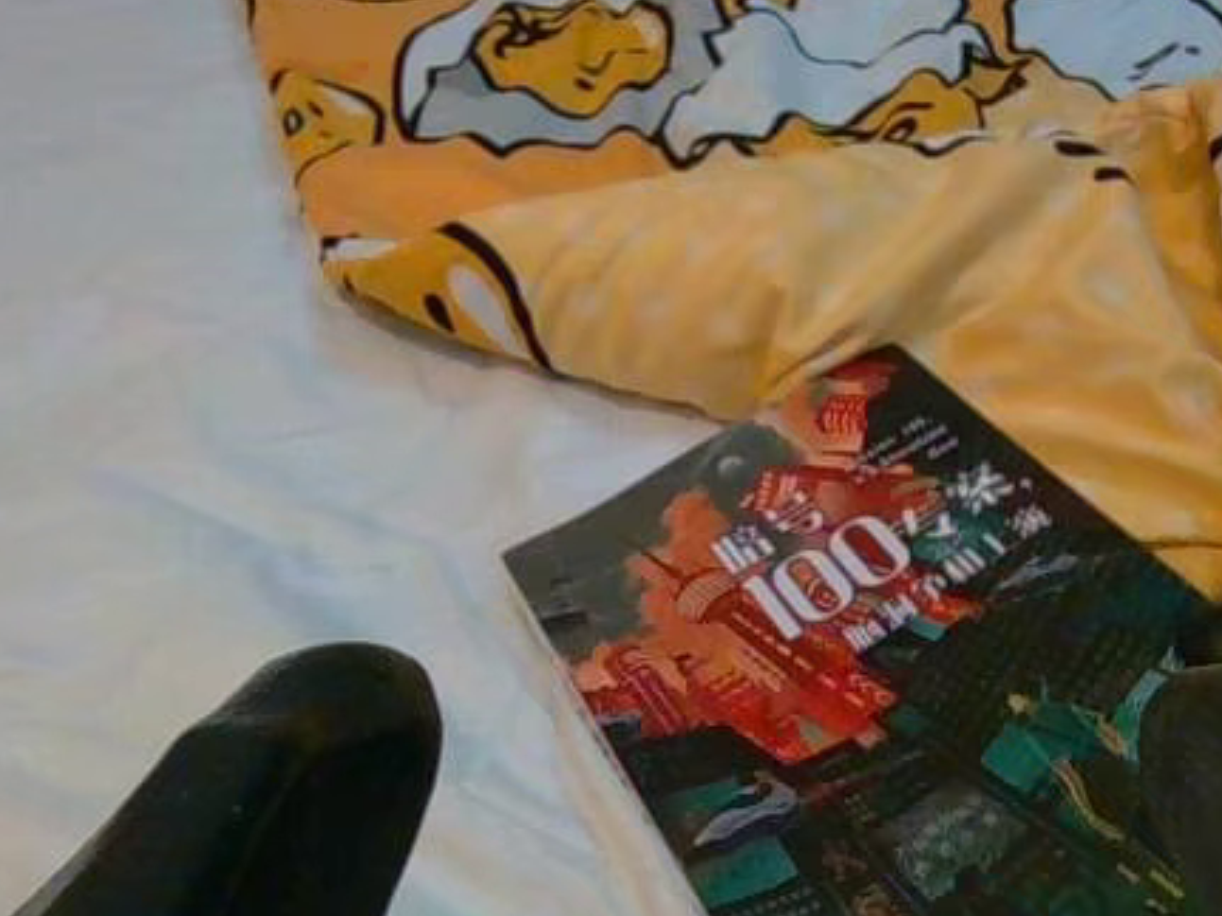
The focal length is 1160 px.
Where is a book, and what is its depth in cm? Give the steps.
Location: (866, 656)
Endpoints: (684, 877), (1187, 586)
Apparent size = sqrt((1187 - 684)**2 + (877 - 586)**2) = 581 px
Actual size ~ 15.2 cm
Depth = focal length * actual size / apparent size = 1160 * 15.2 / 581 = 30.3 cm
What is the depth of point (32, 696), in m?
0.337
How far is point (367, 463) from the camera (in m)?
0.396
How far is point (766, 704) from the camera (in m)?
0.307
